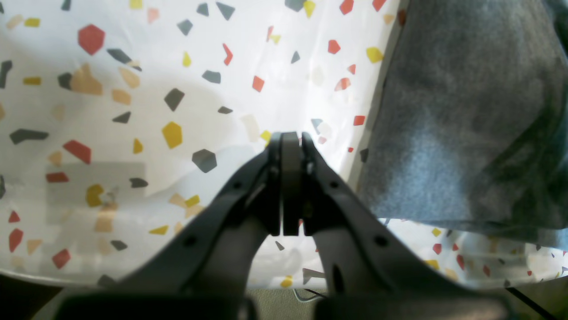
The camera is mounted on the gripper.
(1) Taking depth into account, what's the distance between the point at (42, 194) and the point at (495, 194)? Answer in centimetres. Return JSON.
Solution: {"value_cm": 29.4}
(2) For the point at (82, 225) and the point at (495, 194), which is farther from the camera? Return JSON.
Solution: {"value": "point at (495, 194)"}
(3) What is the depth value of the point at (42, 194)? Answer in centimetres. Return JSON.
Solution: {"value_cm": 13.1}
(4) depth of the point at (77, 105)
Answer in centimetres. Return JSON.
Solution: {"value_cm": 12.9}
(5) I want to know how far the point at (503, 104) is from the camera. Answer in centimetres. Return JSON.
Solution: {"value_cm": 15.4}
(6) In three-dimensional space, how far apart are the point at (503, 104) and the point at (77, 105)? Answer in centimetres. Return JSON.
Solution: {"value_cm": 25.4}
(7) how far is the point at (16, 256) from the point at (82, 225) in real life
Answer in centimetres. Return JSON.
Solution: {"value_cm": 3.3}
